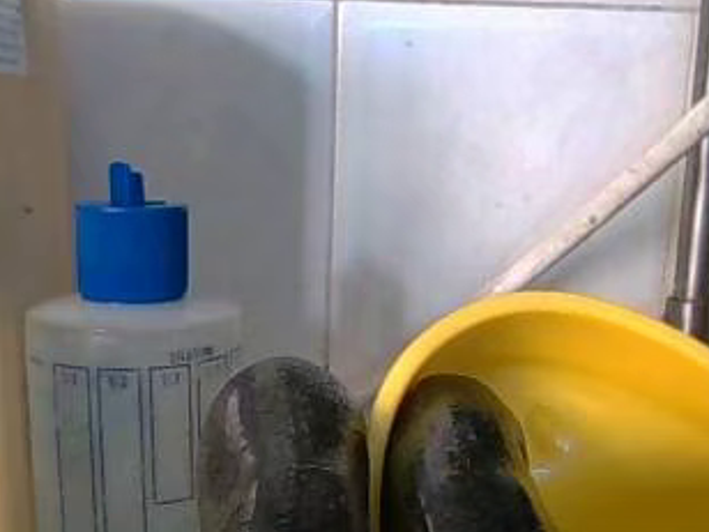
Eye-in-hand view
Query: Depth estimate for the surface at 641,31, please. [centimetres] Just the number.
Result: 44.1
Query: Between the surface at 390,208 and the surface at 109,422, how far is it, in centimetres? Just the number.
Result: 22.3
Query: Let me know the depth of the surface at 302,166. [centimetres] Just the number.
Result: 42.4
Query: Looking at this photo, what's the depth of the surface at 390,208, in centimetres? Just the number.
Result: 43.1
